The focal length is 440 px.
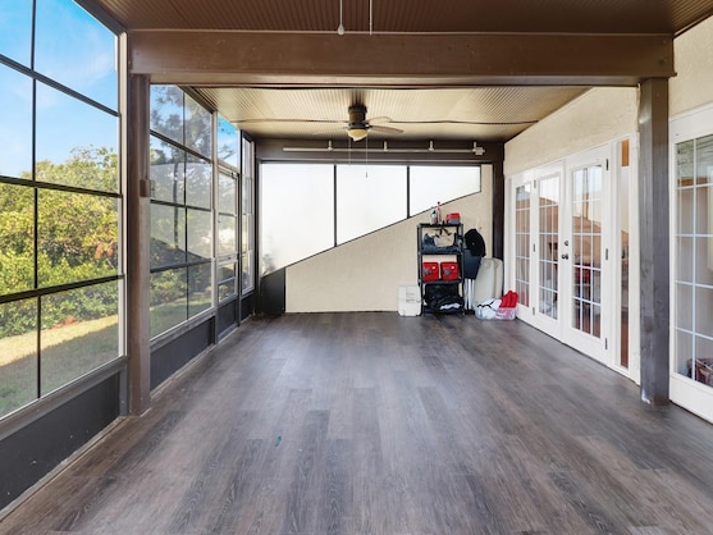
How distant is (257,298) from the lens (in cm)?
700

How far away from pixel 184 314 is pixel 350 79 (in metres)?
2.60

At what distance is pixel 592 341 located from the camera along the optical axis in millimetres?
4438

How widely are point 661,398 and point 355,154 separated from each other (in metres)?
5.07

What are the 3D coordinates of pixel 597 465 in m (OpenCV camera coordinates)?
(1.30, 1.06, 2.40)

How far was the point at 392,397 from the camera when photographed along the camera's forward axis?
3396mm

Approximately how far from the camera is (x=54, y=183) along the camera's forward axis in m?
2.36

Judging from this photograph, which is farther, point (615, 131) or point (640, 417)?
point (615, 131)

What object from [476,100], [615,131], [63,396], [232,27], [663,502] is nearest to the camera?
[663,502]

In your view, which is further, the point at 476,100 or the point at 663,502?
the point at 476,100

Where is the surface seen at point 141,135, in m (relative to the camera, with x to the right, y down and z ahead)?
(-1.51, -0.93, 3.07)

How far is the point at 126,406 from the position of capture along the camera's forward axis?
3.07m

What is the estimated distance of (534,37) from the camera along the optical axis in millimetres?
3106

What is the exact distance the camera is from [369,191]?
7.12 metres

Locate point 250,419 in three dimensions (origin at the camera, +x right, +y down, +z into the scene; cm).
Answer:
(-72, 103, 302)

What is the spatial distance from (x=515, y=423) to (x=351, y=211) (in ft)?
15.6

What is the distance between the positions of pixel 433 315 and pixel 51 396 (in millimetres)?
5268

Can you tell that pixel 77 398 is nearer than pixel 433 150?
Yes

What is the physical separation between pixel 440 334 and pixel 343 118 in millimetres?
2998

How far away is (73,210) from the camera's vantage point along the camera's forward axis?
256 cm

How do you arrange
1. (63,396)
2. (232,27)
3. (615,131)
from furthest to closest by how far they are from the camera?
(615,131) > (232,27) > (63,396)

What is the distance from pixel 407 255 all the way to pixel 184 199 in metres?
3.90

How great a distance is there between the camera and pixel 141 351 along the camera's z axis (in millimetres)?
3143
